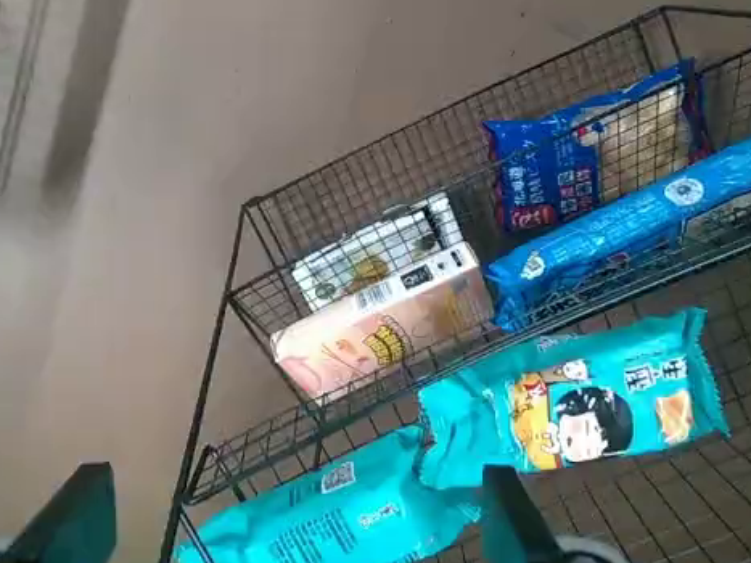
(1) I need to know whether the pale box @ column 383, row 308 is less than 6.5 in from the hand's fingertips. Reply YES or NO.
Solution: NO
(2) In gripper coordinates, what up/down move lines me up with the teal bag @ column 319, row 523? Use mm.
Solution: 69 mm down
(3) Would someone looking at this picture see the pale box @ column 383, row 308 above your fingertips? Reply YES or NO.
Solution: YES
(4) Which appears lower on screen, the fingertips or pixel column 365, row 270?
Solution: the fingertips
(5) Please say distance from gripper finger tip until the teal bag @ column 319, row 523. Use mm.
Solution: 116 mm
